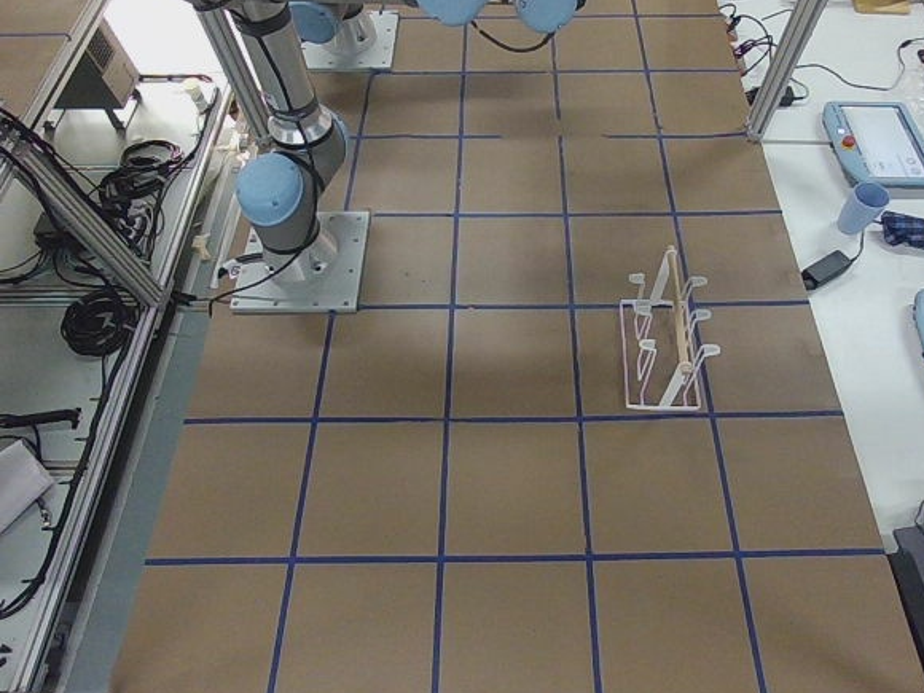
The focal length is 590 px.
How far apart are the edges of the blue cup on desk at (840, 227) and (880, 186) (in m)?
0.118
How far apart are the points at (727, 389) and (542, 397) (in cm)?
34.2
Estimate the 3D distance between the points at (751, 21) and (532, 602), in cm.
173.5
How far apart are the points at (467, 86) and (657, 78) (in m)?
0.492
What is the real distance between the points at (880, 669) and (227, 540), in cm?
102.2
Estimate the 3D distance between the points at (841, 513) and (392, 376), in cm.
81.3
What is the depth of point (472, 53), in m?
1.575
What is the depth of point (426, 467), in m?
1.021
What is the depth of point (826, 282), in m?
1.291
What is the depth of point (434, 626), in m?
0.899
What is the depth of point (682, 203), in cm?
131.2
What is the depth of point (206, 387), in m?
1.096
